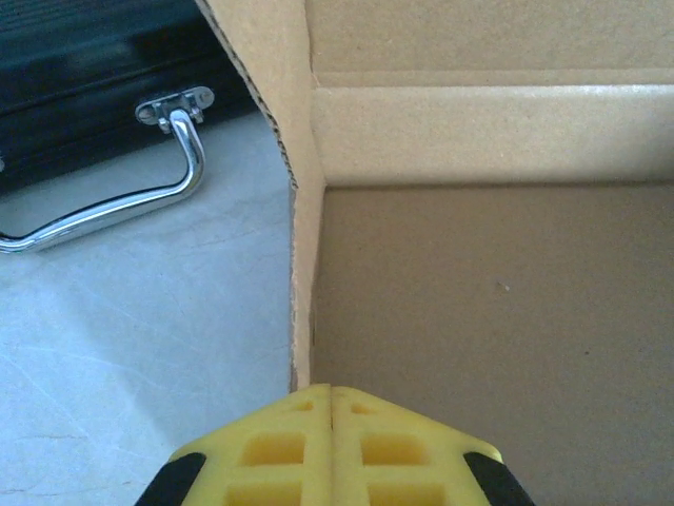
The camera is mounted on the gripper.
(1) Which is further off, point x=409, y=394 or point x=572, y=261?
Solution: point x=572, y=261
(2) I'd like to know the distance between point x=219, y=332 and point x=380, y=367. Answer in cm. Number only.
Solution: 6.5
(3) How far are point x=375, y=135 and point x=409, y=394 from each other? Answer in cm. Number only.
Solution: 10.4
